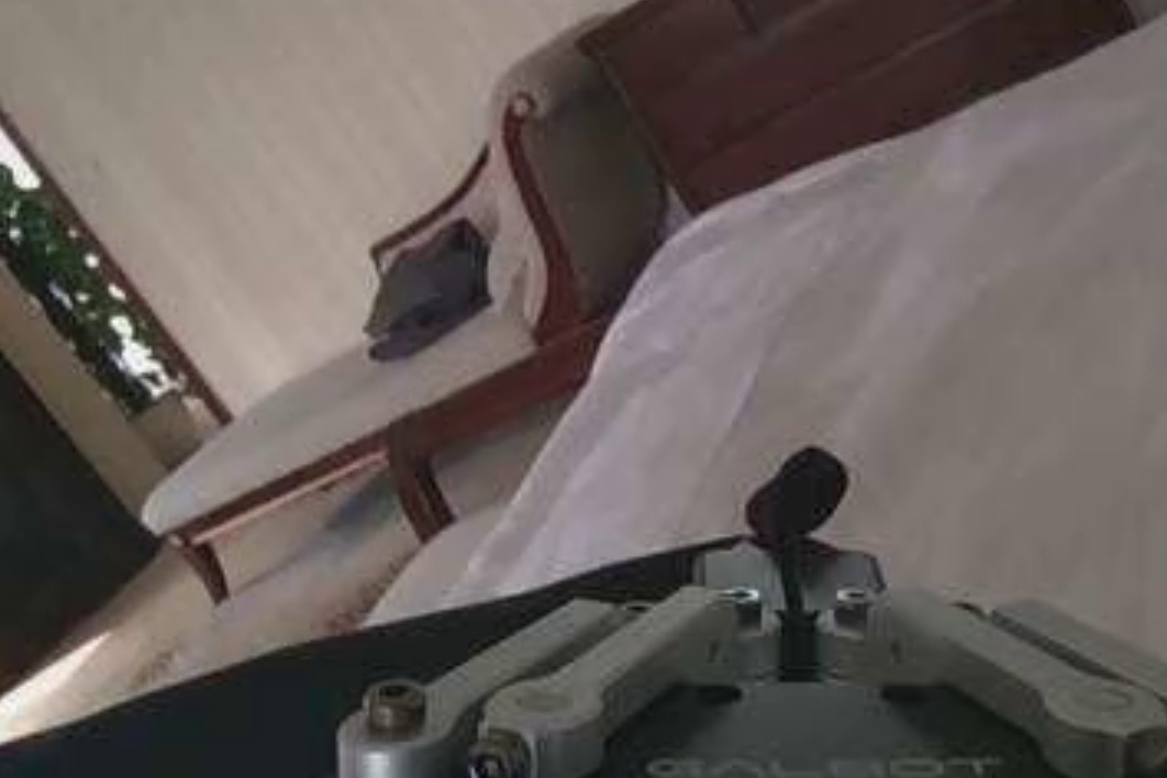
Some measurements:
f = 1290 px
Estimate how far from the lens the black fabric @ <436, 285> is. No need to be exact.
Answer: 345 centimeters
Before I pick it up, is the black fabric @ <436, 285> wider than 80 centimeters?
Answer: nope
